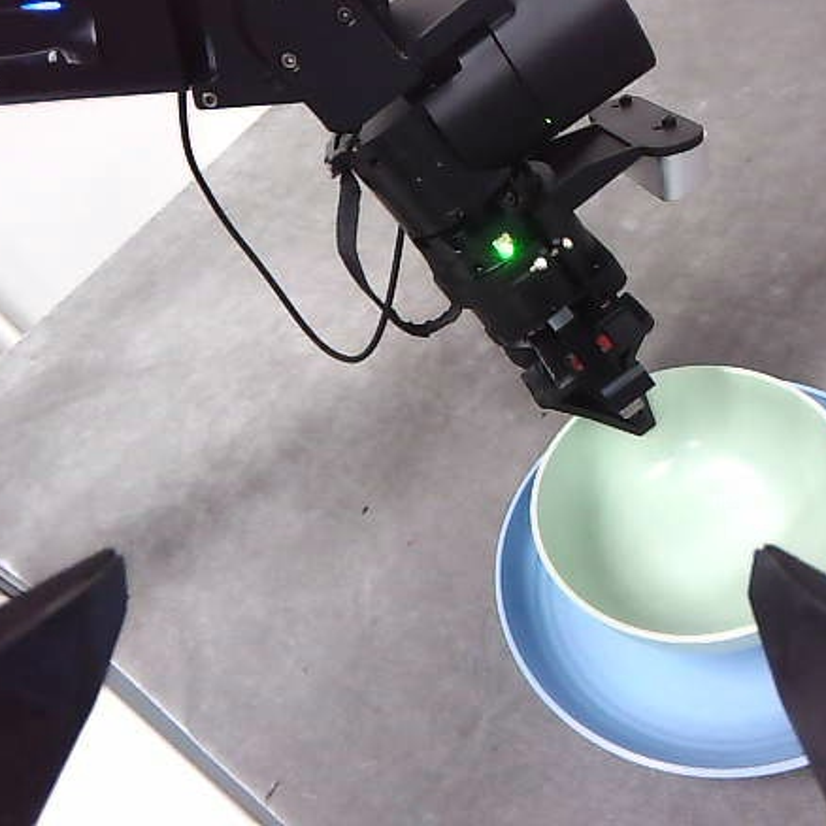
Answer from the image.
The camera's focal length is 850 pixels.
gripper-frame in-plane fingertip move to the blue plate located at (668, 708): right 9.8 cm, down 19.5 cm
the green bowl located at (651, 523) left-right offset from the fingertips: right 10.5 cm
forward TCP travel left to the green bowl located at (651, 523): 25.9 cm
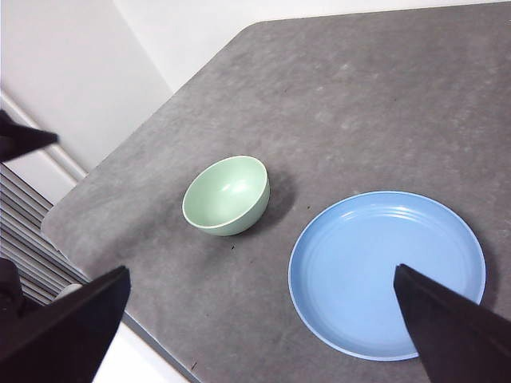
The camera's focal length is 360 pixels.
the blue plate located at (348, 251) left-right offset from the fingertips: right 10.2 cm
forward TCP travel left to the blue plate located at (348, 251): 26.8 cm
